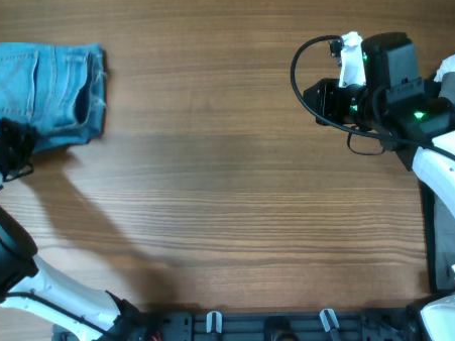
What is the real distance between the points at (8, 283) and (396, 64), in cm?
51.9
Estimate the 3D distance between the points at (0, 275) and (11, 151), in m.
0.38
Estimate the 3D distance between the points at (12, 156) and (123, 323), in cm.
36.1
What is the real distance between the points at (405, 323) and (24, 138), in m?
0.73
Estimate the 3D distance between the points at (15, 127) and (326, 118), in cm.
55.8
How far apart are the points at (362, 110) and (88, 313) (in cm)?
46.4
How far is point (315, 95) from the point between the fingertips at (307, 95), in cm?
1.4
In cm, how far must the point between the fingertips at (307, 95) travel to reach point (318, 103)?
2.5
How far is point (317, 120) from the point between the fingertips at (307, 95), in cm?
10.3
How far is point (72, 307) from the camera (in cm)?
59.8
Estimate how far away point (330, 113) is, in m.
0.67
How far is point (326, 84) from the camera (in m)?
0.65
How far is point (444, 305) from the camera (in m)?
0.64
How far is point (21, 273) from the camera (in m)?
0.51
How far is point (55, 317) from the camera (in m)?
0.59
